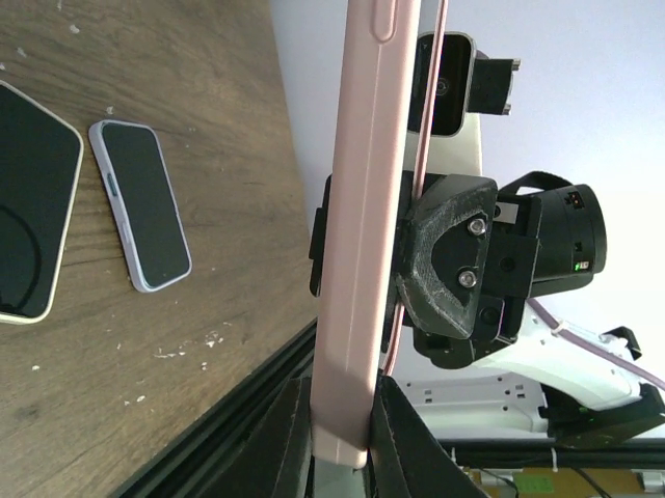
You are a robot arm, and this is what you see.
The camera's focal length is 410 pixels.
Measured in 3D, the distance from pixel <649, 450> to pixel <180, 228> is 86.9 centimeters.
The estimated depth of pixel <603, 301> from the camera is 74.8 centimeters.
Depth-wise, pixel <649, 450> exceeds pixel <180, 228> by 30.7 centimeters.
The distance between the lens and pixel <328, 440> is 8.1 centimeters.
